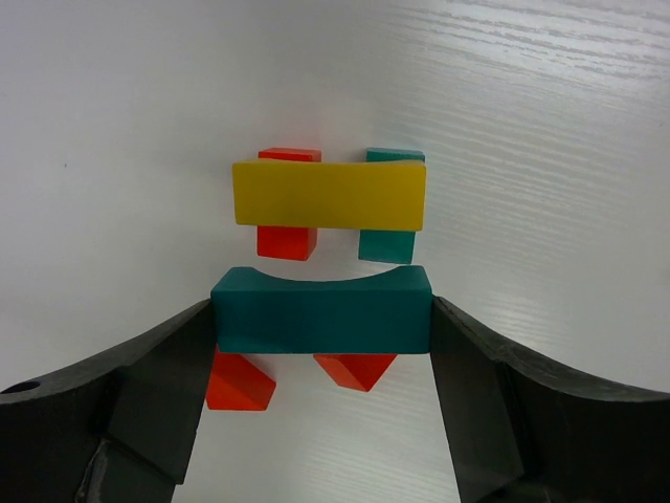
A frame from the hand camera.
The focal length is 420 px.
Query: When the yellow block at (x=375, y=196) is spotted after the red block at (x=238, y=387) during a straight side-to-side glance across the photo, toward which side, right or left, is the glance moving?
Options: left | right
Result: right
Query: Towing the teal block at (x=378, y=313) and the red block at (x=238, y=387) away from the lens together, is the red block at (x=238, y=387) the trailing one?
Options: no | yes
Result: no
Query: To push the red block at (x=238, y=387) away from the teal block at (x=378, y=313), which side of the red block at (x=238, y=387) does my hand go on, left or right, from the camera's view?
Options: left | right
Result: right
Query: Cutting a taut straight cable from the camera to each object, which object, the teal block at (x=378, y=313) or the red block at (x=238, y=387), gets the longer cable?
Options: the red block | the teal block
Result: the red block
